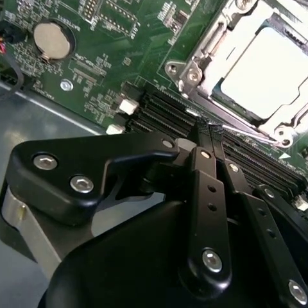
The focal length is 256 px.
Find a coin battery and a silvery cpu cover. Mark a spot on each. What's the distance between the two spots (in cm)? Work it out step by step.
Coin battery: at (50, 38), depth ≈ 14.1 cm
Silvery cpu cover: at (264, 74), depth ≈ 14.6 cm
Gap across the image ≈ 12.2 cm
Depth gap = 14.6 - 14.1 = 0.5 cm
Distance = sqrt(gap across the image^2 + depth gap^2) = sqrt(12.2^2 + 0.5^2) = 12.2 cm
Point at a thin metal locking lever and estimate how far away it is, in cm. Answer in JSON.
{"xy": [254, 133], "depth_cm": 17.5}
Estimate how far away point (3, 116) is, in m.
0.148
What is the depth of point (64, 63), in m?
0.155
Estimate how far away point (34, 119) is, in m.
0.156
